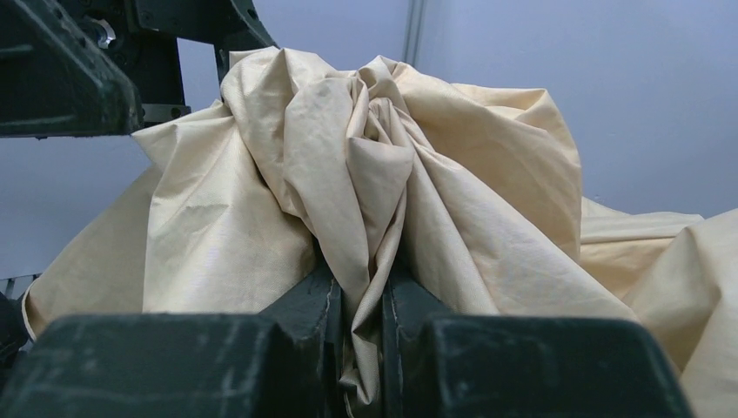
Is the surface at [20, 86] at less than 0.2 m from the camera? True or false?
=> True.
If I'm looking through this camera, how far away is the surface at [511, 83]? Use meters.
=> Roughly 0.711 m.
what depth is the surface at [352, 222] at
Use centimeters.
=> Roughly 9.1 cm.
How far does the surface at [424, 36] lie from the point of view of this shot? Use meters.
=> Roughly 0.874 m.
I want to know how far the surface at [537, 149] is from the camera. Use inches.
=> Roughly 4.8 in.
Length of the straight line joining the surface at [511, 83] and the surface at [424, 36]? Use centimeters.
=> Roughly 27.2 cm.
